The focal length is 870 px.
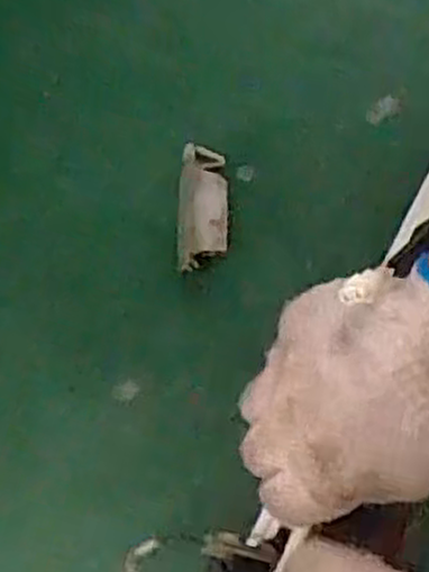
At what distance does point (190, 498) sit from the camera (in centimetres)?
49.8

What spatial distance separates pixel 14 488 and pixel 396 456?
0.253 m

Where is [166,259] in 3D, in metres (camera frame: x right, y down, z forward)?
(-0.028, -0.016, 0.514)

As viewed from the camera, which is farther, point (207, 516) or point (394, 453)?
point (207, 516)

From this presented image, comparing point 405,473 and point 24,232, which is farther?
point 24,232

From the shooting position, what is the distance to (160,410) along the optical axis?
1.669ft

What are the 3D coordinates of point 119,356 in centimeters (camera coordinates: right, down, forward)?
(-5.6, 4.2, 51.4)

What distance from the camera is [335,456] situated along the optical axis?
347mm

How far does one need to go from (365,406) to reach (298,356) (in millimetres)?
38

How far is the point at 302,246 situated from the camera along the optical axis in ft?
1.714

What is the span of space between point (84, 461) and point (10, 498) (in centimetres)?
4.7

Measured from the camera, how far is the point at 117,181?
534mm

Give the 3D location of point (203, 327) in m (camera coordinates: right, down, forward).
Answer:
(-0.006, 0.024, 0.509)

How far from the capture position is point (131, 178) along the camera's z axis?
0.532 m

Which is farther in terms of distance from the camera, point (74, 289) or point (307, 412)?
point (74, 289)

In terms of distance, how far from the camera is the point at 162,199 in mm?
522

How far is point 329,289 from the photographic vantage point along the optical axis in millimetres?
377

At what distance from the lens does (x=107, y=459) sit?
50.8 centimetres

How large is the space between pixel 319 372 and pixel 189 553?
0.179m

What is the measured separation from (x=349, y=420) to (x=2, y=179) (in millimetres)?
296

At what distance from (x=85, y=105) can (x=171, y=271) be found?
0.125 meters
